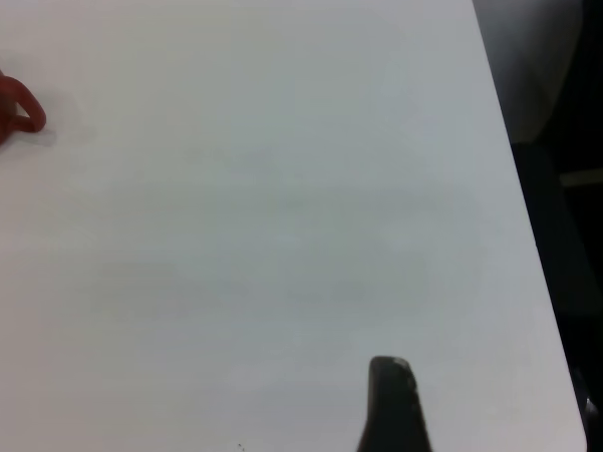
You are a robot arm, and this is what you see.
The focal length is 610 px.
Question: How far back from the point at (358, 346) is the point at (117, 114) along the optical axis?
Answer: Roughly 0.106 m.

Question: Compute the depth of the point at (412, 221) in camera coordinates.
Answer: 0.546 m.

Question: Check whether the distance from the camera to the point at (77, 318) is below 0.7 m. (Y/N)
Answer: Y

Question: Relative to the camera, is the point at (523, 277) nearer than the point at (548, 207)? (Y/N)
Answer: Y

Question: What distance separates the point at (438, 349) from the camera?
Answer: 0.489 m or so.

